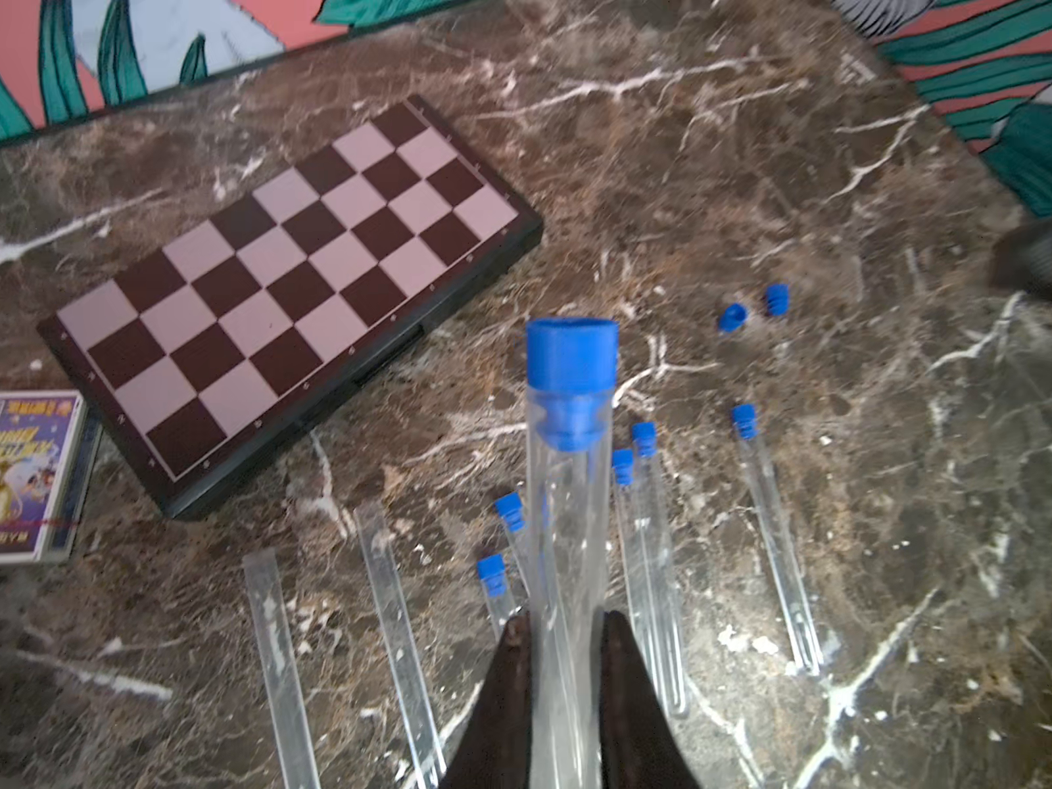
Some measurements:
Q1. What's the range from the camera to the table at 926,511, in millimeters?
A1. 309 mm or so.

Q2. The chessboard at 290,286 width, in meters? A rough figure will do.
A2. 0.15 m or so.

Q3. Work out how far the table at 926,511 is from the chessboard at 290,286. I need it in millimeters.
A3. The distance is about 453 mm.

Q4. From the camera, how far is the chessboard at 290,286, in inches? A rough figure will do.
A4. The depth is 11 in.

